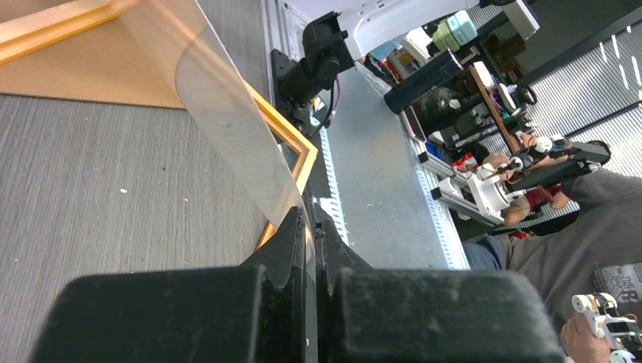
Do you think point [506, 185] or point [265, 97] is closer to the camera?
=> Point [265, 97].
how far away is point [265, 97] from point [416, 141]
Give it in inches.
=> About 21.5 in.
Tell me the distance from the viewpoint to point [416, 141]. Give it in inches.
=> About 37.4 in.
closest to cam between point [172, 203] and point [586, 212]?
=> Point [172, 203].
